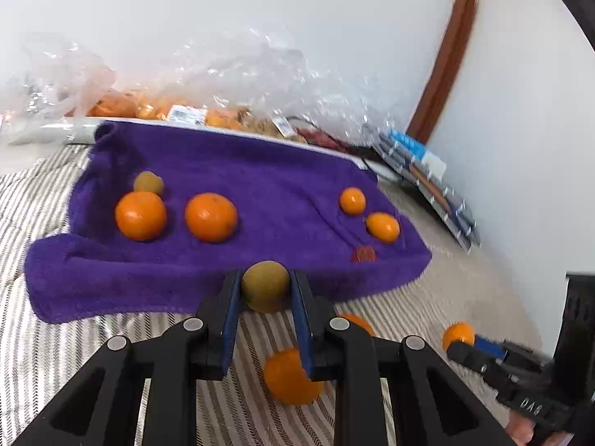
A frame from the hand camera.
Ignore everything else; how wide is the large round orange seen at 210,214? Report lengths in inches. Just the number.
1.6
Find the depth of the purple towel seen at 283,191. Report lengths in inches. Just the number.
11.6
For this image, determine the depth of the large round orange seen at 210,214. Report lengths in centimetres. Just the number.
18.6
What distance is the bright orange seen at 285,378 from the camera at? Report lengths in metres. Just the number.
0.112
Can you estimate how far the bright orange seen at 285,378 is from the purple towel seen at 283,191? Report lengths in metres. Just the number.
0.215
